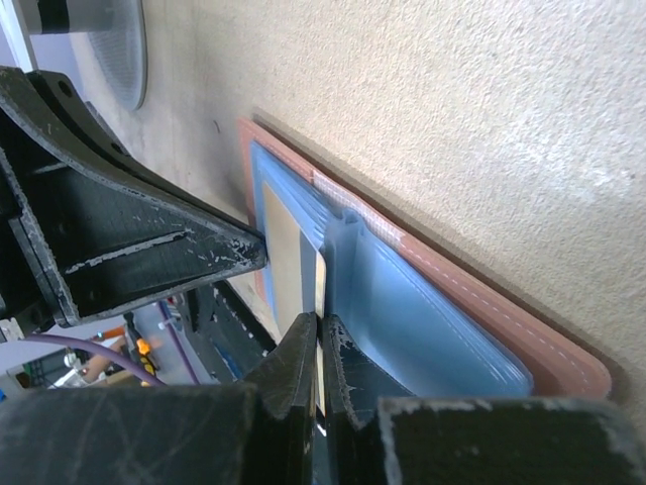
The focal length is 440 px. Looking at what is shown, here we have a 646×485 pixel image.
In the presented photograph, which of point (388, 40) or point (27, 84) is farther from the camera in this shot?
point (27, 84)

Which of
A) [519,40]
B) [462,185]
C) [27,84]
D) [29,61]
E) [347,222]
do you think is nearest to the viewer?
[519,40]

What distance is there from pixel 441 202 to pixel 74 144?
0.140 m

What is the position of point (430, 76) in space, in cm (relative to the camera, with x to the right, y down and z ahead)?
(2.6, -4.0, 10.7)

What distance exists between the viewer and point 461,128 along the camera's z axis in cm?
10.4

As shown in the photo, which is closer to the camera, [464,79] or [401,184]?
[464,79]

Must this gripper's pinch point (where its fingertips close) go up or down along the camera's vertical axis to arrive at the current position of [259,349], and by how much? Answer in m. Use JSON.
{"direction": "down", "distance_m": 0.039}

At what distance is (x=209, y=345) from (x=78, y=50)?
37.0 centimetres

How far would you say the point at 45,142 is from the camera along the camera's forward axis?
15.8cm

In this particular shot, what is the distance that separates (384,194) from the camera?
5.31 inches

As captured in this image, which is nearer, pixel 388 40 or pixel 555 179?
pixel 555 179

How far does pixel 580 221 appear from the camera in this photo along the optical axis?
0.285 ft

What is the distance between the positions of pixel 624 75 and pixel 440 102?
0.132 feet

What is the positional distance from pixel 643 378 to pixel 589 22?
0.224 feet

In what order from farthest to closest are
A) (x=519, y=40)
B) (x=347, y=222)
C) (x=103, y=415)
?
(x=347, y=222) > (x=519, y=40) > (x=103, y=415)

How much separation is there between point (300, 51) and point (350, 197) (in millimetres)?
53

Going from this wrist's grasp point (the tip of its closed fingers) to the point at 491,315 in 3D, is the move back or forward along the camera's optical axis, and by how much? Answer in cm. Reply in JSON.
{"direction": "back", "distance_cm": 4.1}

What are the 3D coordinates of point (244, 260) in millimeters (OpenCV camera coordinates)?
(-34, 8, 190)

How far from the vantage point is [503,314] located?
104 mm

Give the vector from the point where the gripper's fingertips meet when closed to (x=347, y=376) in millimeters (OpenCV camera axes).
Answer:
(5, -2, -61)

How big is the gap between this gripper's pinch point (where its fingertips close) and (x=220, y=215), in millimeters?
72

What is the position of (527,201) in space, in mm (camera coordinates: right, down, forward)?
(45, -9, 95)

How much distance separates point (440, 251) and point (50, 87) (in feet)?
0.556

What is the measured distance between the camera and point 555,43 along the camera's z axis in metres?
0.081

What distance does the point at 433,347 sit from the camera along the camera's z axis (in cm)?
12.0

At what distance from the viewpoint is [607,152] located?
7.9cm

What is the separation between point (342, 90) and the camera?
136mm
